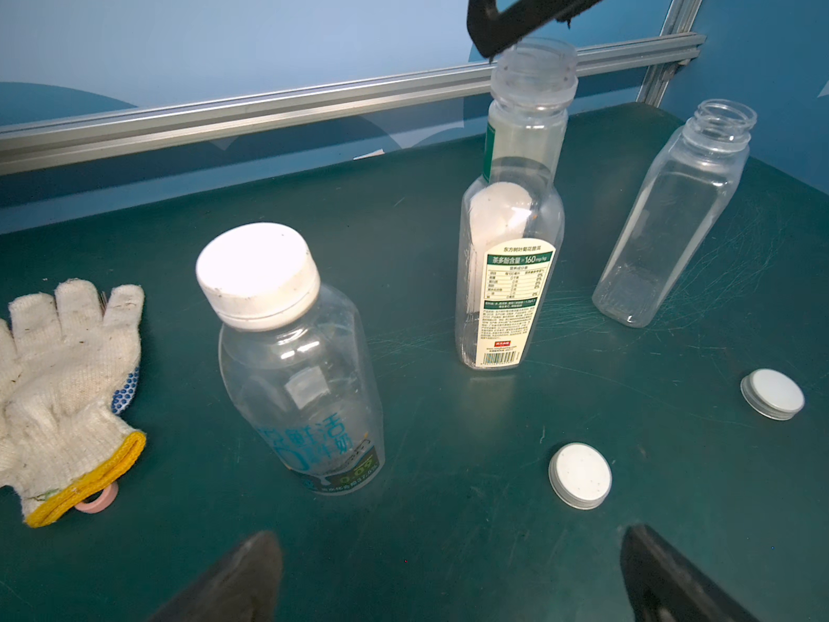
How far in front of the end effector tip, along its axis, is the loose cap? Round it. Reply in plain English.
The gripper's remaining advance to be level with the loose cap is 4 inches.
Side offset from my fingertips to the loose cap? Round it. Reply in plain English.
The off-center distance of the loose cap from the gripper centerline is 3 inches to the right.
